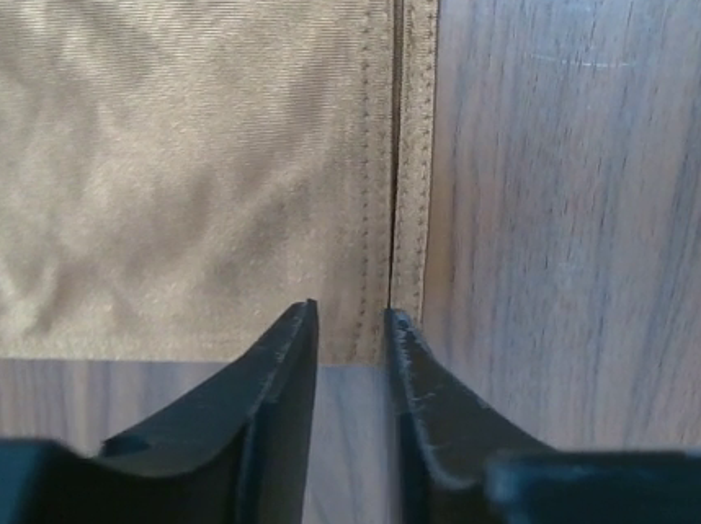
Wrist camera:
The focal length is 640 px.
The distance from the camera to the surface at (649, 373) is 162 millimeters.
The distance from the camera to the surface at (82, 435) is 193 millimeters.
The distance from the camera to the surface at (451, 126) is 145 millimeters.
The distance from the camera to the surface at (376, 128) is 147 millimeters.
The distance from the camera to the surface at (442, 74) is 141 millimeters.
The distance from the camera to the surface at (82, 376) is 186 millimeters.
